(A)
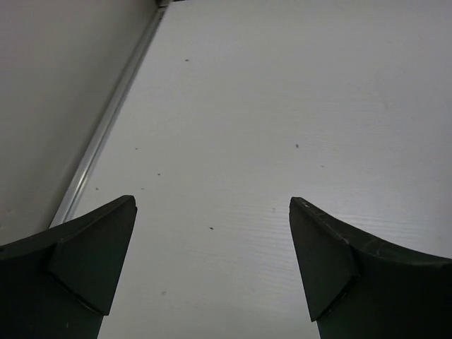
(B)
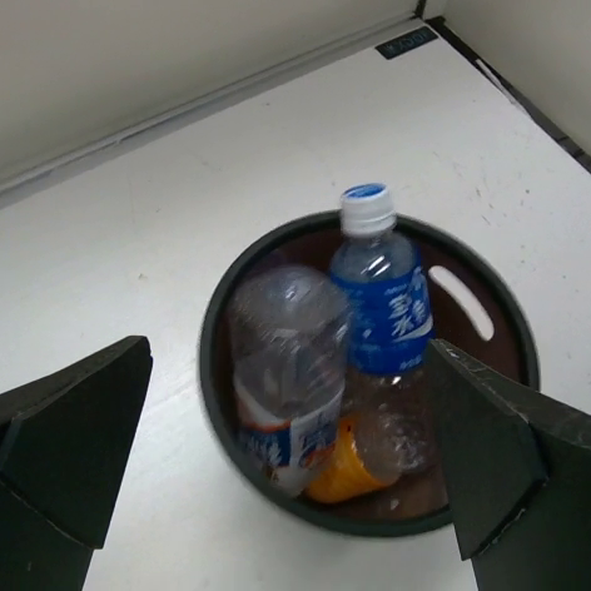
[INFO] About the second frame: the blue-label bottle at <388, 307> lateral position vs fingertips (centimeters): 5.7 to the right
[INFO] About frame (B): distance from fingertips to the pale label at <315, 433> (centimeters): 18.8
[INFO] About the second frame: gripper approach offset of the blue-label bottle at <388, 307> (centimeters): 10.1
